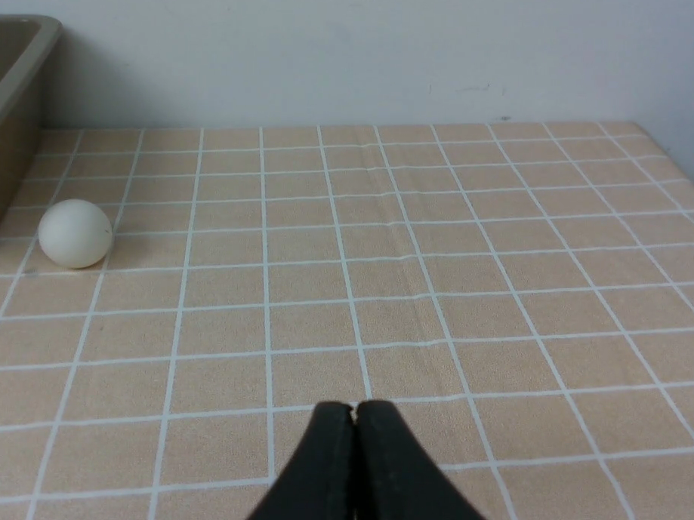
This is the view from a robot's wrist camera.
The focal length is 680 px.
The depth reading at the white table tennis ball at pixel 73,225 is 39 cm.
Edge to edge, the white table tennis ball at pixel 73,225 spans 4 cm.
